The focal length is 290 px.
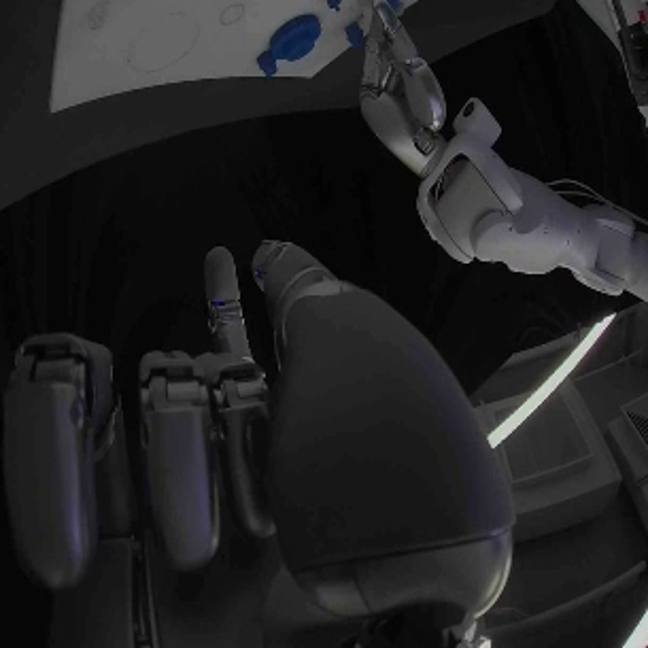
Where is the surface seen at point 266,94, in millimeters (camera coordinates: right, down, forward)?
(-88, -305, 408)

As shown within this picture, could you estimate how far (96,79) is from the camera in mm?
150

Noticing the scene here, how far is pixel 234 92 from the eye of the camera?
1.113 feet

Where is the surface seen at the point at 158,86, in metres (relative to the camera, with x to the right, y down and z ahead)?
(-0.163, -0.196, 0.220)

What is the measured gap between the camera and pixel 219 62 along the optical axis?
9.74 inches

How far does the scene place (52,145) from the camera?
17.6 centimetres

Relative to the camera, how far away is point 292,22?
23.8 cm

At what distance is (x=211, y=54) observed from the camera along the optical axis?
0.224 m

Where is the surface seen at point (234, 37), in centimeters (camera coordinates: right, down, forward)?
(-8.1, -22.8, 21.8)

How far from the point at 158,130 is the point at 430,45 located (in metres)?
0.568

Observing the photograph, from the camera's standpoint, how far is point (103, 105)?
0.187 meters

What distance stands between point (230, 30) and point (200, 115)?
0.561ft

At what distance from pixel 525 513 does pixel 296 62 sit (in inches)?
107.03

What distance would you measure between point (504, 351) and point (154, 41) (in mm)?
1567

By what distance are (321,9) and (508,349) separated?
1.455m

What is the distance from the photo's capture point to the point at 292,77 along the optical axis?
1.295 ft

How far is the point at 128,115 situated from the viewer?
23.3 cm

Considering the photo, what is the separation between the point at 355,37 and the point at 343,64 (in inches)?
6.09
